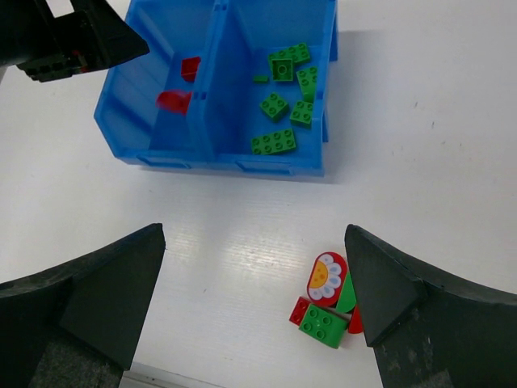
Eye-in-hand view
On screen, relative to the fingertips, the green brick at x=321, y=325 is lower.
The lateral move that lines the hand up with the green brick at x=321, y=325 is 6.8cm right.
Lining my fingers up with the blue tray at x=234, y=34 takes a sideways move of 4.1cm left.
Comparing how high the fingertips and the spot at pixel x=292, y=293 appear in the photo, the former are higher.
